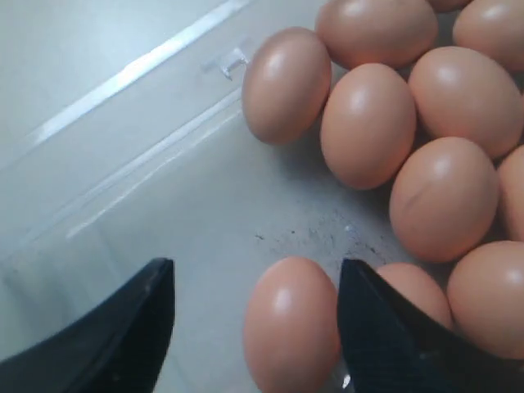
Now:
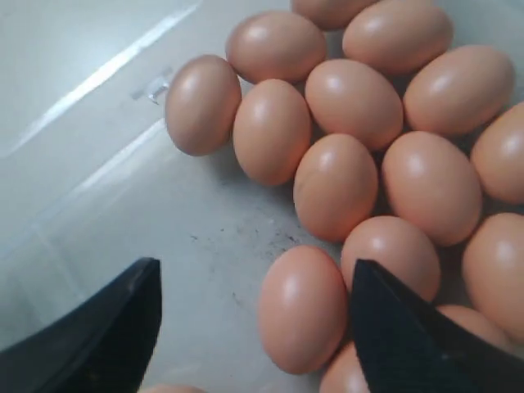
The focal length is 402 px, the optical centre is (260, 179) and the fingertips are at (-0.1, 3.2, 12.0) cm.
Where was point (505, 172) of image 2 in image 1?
out of view
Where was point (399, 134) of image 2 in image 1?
[519, 143]
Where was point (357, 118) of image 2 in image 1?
[474, 119]
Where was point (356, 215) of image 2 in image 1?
[473, 237]
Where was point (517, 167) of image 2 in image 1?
out of view
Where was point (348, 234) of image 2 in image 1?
[460, 259]
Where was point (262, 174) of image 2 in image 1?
[353, 175]
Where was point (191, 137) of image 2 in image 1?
[271, 122]
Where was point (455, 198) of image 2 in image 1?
out of view
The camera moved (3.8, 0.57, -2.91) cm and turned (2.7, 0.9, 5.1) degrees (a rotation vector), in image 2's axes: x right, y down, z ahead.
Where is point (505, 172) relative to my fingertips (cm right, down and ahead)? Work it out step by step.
Same point in image 1: out of view, so can't triangulate
Estimated depth ≈ 18.4 cm
Right of the camera ≈ 11.0 cm
Down from the camera ≈ -0.3 cm
Offset = (right, down, depth) − fingertips = (11.0, -0.3, 18.4) − (-0.1, 3.2, 12.0) = (11.1, -3.5, 6.4) cm
Would closing now pinch that exact spot? no
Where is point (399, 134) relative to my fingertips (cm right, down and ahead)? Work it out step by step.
Same point in image 1: (519, 143)
Lens distortion: small
Corrected for the turn = (519, 143) rotated by (-2.7, -0.9, -5.1) degrees = (506, 140)
Parallax in x = 506 − 399 = 107 px
Pixels from centre = 506 − 260 = 246 px
Depth = (focal length × move right − pixels from centre × move ahead) ÷ parallax = (402 × 3.8 − 246 × (-2.91)) ÷ 107 = (1527.6 − (-715.86)) ÷ 107 = 2243.46 ÷ 107 = 21.0 cm
Right of the camera = (x − centre x) × depth ÷ focal length = (399 − 260) × 21.0 ÷ 402 = 7.3 cm
Down from the camera = (y − centre y) × depth ÷ focal length = (134 − 179) × 21.0 ÷ 402 = -2.4 cm
Offset = (right, down, depth) − fingertips = (7.3, -2.4, 21.0) − (-0.1, 3.2, 12.0) = (7.4, -5.6, 9.0) cm
Would closing now pinch that exact spot? no
